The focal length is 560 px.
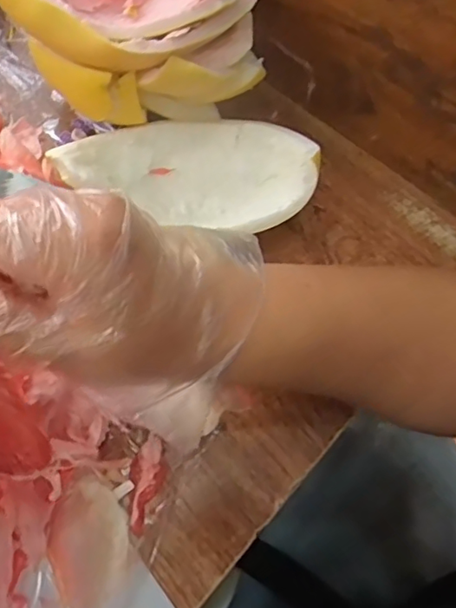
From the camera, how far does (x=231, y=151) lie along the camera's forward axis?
0.369 m

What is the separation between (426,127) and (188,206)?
0.160 metres

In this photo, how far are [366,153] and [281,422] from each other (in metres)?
0.202

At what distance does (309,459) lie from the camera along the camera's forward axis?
0.327 m

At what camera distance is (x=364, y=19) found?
33.0 cm

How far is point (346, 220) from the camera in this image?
38.6 cm

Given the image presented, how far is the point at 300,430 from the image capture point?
0.332 metres

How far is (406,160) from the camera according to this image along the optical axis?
1.285 feet

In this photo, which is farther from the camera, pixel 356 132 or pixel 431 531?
pixel 431 531

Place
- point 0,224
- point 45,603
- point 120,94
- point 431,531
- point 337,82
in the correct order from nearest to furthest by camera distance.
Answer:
point 0,224
point 45,603
point 120,94
point 337,82
point 431,531

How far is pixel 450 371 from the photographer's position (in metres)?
0.283

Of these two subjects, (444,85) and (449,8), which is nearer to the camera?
(449,8)

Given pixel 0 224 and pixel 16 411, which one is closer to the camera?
pixel 0 224

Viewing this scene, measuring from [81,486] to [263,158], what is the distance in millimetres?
221

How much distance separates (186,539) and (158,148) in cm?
23.0

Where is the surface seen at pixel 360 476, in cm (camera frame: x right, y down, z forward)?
(12.5, 16.3, 61.1)

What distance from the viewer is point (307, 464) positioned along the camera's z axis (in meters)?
0.326

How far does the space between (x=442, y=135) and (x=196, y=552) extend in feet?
0.914

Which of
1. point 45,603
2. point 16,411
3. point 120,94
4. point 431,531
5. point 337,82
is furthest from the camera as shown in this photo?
point 431,531

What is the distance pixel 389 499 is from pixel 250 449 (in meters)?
0.312

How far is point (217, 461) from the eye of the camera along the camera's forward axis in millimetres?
317

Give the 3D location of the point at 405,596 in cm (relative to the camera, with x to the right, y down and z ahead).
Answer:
(13.3, 22.0, 50.5)

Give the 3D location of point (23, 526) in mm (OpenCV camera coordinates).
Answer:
(-99, 105, 281)
